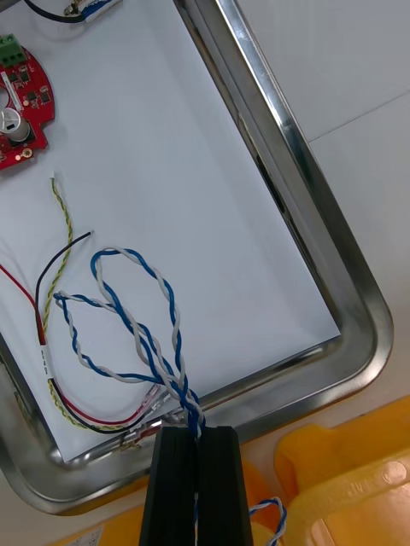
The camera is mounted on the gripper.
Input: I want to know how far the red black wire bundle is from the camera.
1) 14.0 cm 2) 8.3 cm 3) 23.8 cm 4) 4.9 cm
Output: 3)
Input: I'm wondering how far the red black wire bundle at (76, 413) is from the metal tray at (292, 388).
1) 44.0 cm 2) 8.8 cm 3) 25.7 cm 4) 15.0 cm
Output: 4)
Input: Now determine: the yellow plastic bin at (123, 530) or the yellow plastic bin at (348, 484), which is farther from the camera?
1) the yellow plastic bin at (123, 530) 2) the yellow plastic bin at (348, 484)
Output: 1)
